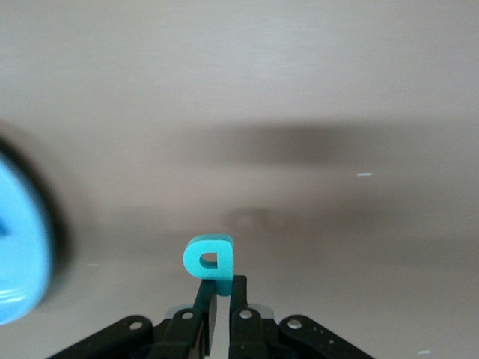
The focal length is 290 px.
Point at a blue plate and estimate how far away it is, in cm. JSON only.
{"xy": [25, 228], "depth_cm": 25.5}
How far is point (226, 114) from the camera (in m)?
0.209
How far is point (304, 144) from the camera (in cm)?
20.8
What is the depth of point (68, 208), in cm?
25.1
